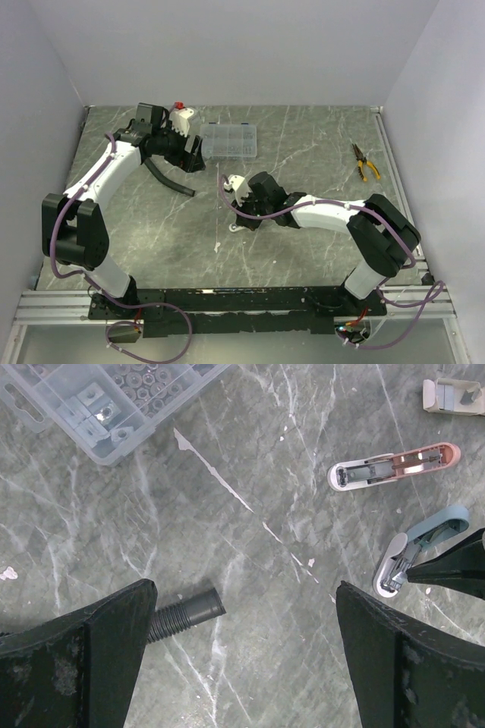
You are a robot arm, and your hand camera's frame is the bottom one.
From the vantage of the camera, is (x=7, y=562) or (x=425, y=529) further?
(x=425, y=529)

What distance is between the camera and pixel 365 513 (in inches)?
12.96

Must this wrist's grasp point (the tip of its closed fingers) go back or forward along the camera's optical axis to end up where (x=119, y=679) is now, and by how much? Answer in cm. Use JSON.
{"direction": "back", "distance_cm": 3.6}

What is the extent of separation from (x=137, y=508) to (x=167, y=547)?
42 mm

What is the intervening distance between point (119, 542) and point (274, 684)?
0.642 ft

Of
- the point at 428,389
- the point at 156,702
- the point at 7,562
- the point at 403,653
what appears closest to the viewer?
the point at 403,653

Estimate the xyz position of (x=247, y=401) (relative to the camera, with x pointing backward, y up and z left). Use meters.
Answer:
(-0.302, 0.133, -0.004)

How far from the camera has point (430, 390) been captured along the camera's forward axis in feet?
1.072

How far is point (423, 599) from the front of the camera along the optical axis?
1.137 feet

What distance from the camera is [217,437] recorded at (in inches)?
11.72

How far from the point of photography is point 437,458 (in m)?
0.279

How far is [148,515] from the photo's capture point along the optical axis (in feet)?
0.948

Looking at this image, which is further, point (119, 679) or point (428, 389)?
point (428, 389)

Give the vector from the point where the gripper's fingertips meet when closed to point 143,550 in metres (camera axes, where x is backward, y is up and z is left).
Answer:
(-0.140, 0.015, 0.086)

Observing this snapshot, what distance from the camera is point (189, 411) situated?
0.292 metres

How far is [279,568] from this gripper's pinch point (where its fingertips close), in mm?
168

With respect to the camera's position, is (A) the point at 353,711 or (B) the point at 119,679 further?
(A) the point at 353,711

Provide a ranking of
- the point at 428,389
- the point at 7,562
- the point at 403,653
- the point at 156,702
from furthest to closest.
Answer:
the point at 428,389, the point at 156,702, the point at 7,562, the point at 403,653

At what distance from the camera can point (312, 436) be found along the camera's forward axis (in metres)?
0.315

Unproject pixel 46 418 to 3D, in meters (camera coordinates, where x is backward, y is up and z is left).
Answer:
(-0.271, 0.103, 0.158)

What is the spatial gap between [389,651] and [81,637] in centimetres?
8.4

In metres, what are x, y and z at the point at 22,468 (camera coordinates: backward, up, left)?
(-0.269, 0.062, 0.176)

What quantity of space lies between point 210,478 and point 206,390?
0.257 ft

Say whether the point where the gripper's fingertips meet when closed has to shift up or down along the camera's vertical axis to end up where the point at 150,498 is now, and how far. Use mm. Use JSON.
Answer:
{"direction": "up", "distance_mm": 59}

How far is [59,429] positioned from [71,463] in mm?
29

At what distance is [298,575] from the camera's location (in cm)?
31.8

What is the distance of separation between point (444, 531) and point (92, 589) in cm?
31.8
